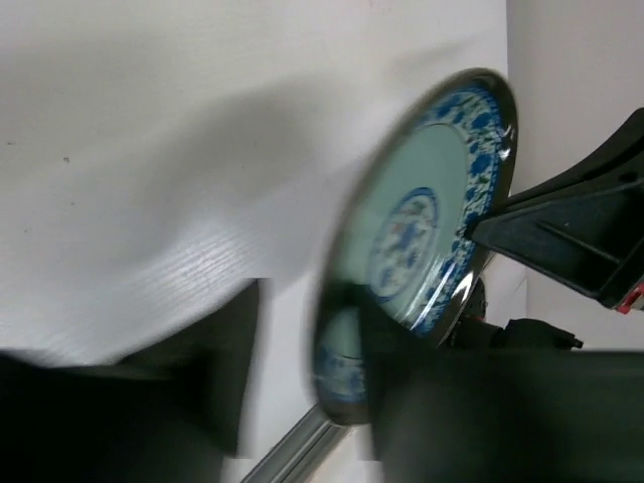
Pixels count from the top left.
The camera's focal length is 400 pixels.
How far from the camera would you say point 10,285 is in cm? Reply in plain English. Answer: Approximately 19.4 centimeters.
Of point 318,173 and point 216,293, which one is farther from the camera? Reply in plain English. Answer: Point 318,173, I'd say.
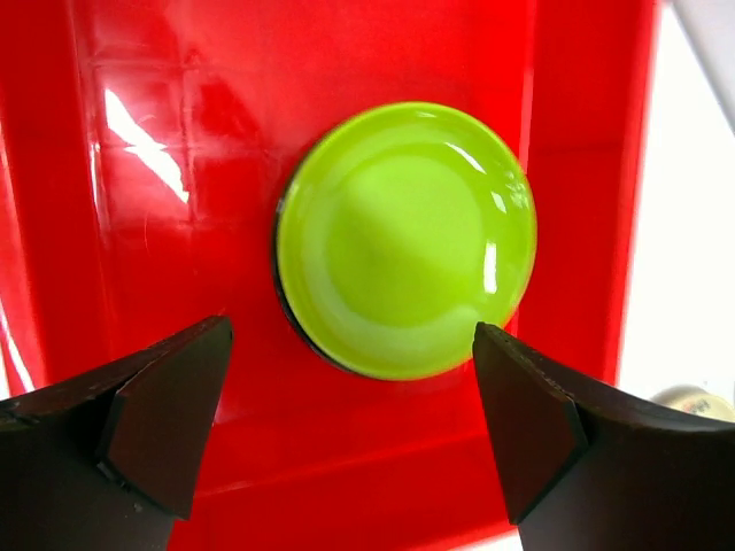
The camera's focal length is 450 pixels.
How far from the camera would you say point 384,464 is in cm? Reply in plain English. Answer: Approximately 30.0 centimeters.
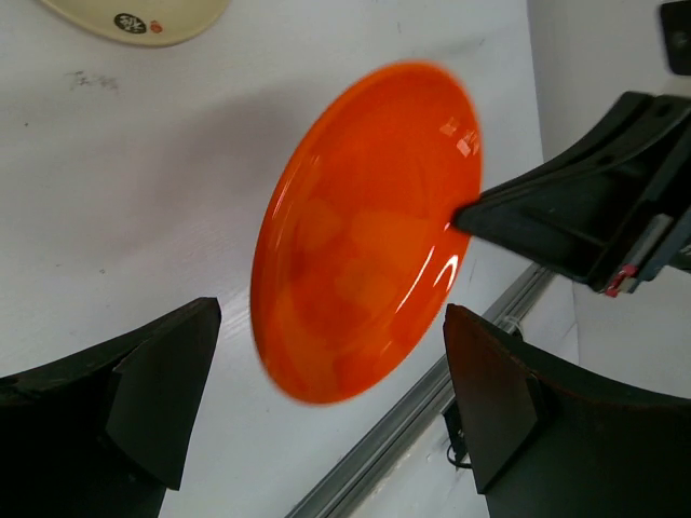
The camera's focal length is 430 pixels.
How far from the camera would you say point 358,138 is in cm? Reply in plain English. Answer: Approximately 16.9 centimeters.
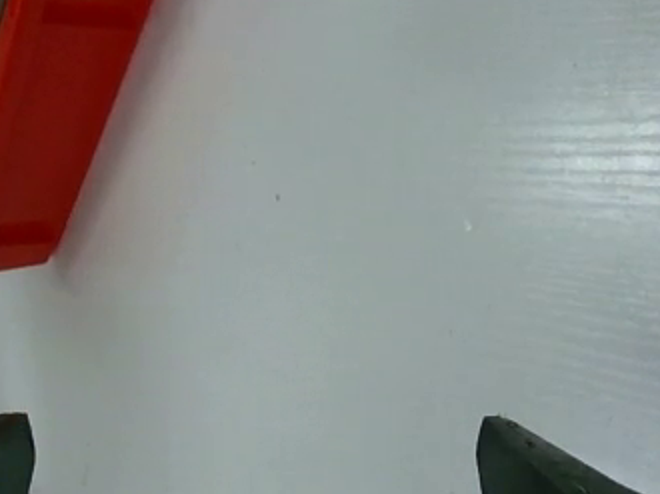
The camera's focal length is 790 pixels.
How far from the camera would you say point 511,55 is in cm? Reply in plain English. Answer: Approximately 25.7 centimeters.
